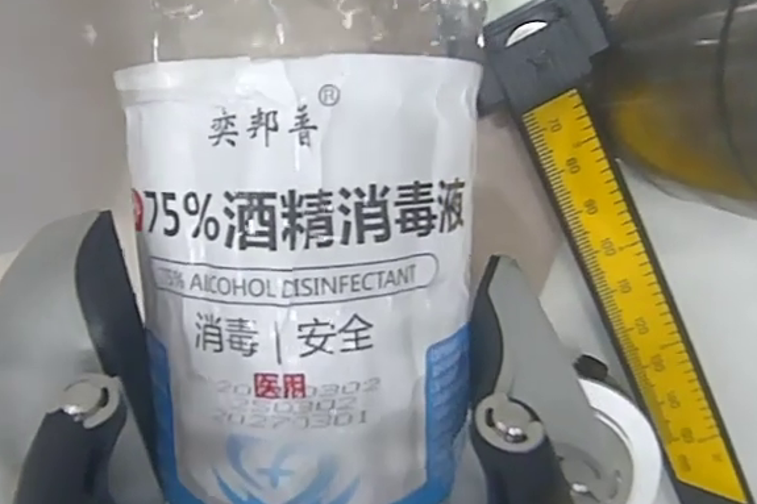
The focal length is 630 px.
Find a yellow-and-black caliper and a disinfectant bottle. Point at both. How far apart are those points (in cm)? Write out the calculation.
Yellow-and-black caliper: pixel (615, 279), depth: about 14.0 cm
Disinfectant bottle: pixel (294, 67), depth: about 8.3 cm
Offset in the image plane: about 7.7 cm
Depth offset = 14.0 - 8.3 = 5.7 cm
Total distance = sqrt(offset in the image plane^2 + depth offset^2) = sqrt(7.7^2 + 5.7^2) = 9.6 cm
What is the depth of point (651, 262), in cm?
13.8
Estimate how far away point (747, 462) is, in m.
0.152
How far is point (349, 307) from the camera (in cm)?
8.9
